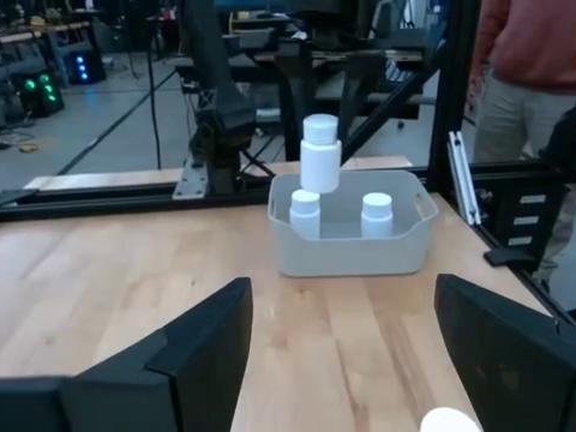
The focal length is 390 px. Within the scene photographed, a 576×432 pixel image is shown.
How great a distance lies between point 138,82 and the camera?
5272mm

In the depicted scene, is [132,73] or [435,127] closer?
[435,127]

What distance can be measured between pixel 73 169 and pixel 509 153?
290.5 cm

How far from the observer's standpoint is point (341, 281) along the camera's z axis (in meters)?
0.456

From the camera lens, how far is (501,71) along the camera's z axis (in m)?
1.186

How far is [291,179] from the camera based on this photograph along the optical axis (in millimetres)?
528

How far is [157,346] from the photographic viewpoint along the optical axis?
0.224 feet

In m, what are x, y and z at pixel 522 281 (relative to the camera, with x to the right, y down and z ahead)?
(0.276, 0.077, 0.441)

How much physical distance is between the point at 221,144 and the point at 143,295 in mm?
254

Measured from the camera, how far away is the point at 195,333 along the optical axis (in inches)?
2.88

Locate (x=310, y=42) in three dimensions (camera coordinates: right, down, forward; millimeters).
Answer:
(21, -161, 361)

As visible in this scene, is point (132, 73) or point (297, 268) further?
point (132, 73)

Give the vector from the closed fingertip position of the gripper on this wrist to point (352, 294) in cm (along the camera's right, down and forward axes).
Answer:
(5.8, 6.8, 32.7)

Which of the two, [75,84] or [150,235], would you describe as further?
[75,84]

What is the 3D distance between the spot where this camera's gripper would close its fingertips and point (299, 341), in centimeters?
29.0

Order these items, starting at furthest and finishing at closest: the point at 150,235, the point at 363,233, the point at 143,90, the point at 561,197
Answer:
1. the point at 143,90
2. the point at 561,197
3. the point at 150,235
4. the point at 363,233

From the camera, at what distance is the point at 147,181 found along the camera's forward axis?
70.5 centimetres

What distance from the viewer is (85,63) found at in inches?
202.33

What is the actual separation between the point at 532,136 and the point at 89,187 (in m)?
1.269

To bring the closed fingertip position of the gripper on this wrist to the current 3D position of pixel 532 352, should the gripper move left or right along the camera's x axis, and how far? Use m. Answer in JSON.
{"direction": "right", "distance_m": 0.027}

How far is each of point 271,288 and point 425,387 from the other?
0.196 meters

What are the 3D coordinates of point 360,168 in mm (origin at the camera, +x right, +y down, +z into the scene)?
(138, -90, 732)

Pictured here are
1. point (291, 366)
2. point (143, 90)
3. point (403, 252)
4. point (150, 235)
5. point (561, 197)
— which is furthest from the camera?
point (143, 90)

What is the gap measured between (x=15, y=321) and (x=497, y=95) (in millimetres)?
1379

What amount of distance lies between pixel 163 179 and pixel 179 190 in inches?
3.57

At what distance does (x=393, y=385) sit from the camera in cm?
33.1

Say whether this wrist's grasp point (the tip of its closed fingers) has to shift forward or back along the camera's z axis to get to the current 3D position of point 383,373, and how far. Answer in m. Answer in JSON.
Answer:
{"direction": "forward", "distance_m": 0.232}
